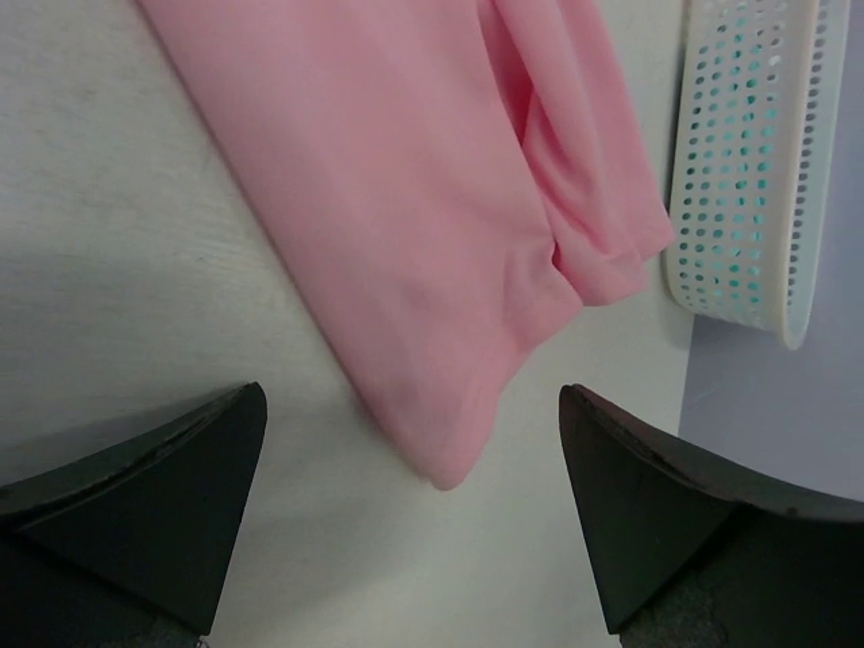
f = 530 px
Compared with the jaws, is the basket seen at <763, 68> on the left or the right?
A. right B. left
A.
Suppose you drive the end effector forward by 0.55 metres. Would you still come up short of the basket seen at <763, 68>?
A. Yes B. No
B.
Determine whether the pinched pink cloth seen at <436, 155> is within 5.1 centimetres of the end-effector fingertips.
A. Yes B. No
B.
